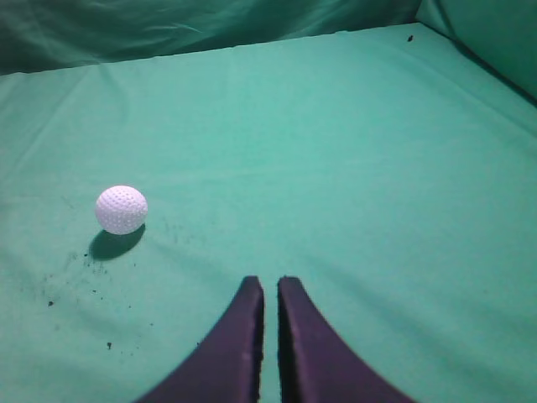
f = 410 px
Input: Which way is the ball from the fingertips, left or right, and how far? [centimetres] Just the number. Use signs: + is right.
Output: -10.9
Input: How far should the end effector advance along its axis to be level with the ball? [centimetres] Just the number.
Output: 19.0
